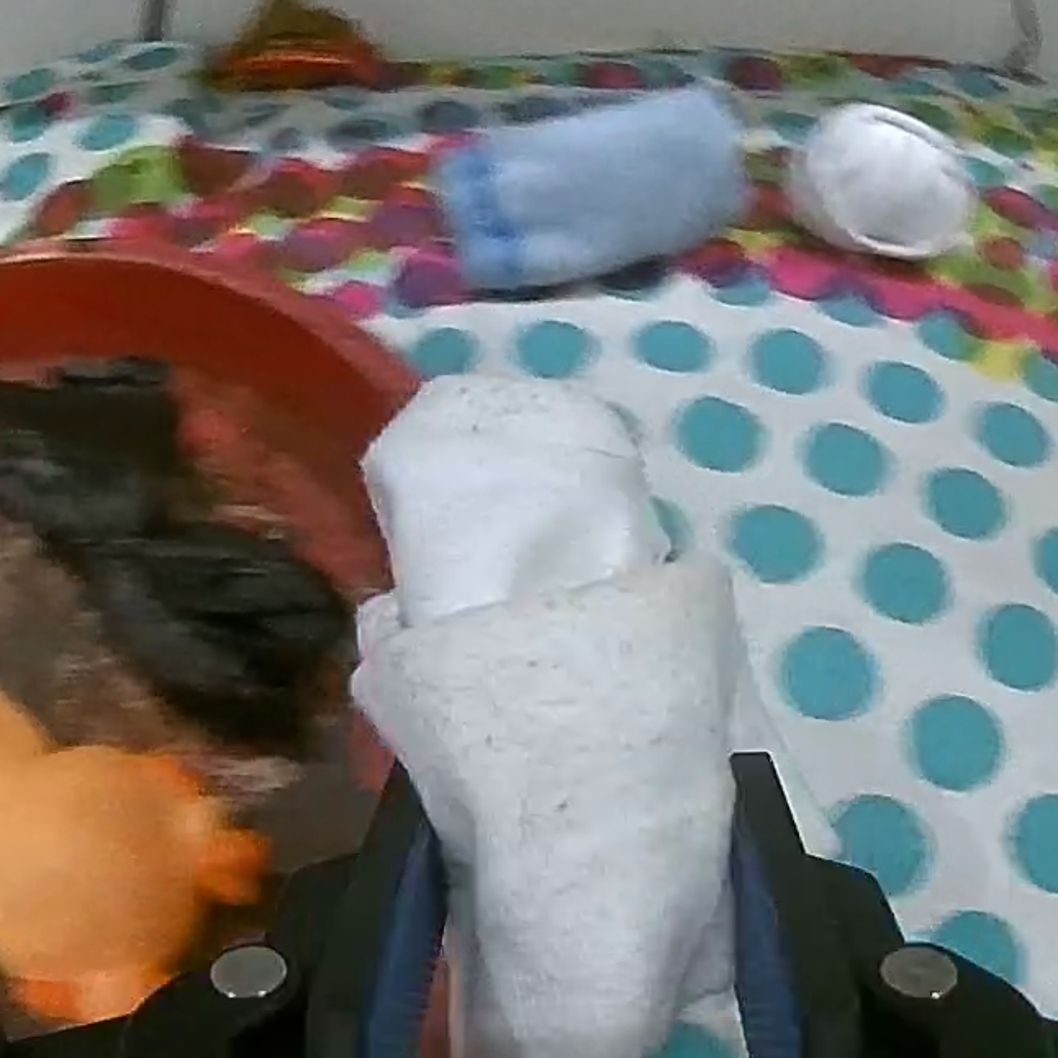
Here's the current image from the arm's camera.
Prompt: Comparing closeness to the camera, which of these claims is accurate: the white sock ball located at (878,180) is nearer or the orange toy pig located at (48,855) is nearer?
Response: the orange toy pig is nearer

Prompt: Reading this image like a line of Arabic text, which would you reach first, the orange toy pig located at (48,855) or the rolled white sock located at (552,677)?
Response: the rolled white sock

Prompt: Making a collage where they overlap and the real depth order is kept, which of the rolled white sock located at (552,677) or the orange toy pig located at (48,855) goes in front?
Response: the rolled white sock

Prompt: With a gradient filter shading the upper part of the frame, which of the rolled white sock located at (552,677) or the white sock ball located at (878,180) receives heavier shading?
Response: the white sock ball

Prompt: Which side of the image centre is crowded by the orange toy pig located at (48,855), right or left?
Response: left

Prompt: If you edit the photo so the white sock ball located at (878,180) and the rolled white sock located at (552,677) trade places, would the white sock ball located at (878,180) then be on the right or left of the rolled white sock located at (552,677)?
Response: left

